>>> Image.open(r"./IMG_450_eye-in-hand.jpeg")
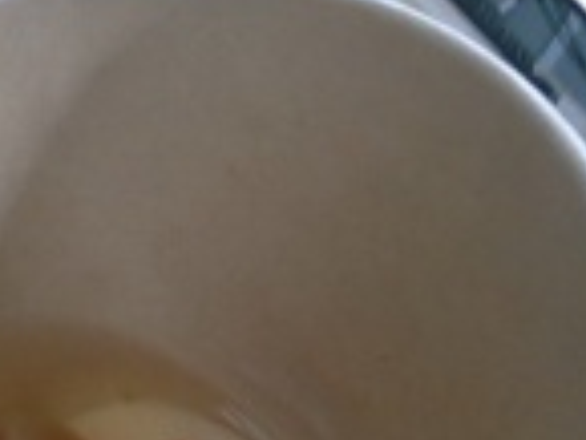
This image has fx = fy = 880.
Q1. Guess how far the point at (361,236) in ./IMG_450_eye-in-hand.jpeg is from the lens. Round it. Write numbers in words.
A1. eleven centimetres

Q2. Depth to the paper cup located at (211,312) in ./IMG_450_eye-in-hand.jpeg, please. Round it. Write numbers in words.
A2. thirteen centimetres

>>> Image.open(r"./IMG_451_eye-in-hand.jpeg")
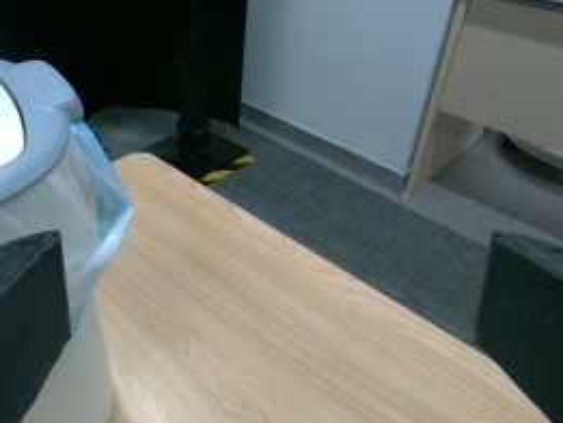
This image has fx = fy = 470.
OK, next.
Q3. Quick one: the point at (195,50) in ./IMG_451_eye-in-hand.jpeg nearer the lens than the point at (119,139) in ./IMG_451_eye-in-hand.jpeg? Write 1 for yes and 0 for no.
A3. 1

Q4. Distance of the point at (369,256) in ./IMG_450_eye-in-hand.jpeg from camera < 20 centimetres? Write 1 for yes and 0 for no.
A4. 1

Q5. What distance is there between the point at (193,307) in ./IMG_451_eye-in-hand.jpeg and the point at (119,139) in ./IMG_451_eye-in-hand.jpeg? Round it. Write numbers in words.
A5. one hundred fifty-three centimetres

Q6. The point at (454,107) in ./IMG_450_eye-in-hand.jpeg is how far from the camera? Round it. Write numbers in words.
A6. nine centimetres

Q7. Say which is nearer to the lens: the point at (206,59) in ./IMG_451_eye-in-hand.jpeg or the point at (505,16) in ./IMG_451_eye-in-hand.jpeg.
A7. the point at (505,16) in ./IMG_451_eye-in-hand.jpeg

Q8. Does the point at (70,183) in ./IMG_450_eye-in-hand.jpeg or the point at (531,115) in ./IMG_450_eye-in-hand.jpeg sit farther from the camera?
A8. the point at (70,183) in ./IMG_450_eye-in-hand.jpeg

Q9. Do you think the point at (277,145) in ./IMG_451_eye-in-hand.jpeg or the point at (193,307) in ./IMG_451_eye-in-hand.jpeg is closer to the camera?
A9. the point at (193,307) in ./IMG_451_eye-in-hand.jpeg

